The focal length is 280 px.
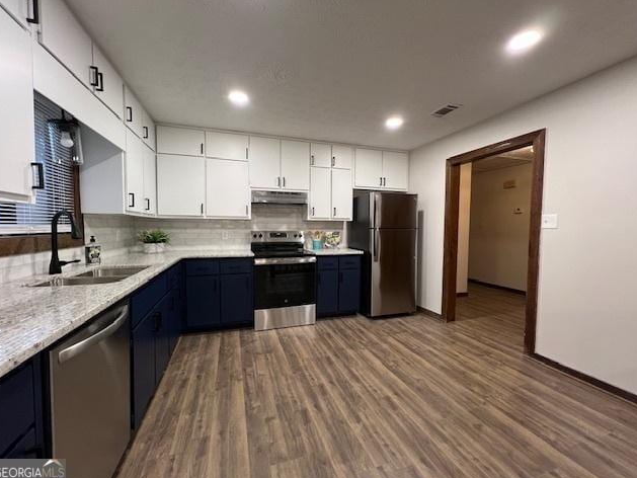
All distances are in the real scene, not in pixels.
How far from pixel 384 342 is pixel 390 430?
1305 millimetres

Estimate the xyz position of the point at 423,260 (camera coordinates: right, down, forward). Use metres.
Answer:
(1.52, 0.32, 3.97)

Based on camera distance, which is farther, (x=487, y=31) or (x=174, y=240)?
(x=174, y=240)

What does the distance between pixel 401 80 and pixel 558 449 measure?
8.66ft

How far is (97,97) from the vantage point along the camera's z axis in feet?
5.86

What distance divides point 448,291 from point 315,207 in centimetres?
207

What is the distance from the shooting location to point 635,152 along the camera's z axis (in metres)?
1.95

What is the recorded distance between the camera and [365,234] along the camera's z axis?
3761mm

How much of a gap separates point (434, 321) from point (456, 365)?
1184 mm

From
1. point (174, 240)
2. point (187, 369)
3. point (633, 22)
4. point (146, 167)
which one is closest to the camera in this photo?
point (633, 22)

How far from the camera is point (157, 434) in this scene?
1.61 m

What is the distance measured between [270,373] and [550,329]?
250 centimetres

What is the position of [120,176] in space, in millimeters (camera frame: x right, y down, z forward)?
(-1604, -503, 2218)

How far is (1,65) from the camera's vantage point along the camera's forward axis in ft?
3.49

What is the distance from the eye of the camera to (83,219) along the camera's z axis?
7.67 ft

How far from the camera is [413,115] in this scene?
2.94 m

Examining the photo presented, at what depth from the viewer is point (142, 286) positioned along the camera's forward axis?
1705 millimetres

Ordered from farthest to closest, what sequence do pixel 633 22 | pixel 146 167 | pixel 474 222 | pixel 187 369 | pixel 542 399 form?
pixel 474 222
pixel 146 167
pixel 187 369
pixel 542 399
pixel 633 22

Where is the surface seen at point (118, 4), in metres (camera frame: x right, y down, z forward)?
(-1.08, -1.27, 1.49)

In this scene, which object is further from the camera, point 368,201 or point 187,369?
point 368,201

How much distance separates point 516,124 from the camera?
2.74m

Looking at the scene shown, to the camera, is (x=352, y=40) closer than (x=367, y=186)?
Yes

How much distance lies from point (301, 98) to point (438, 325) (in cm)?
305
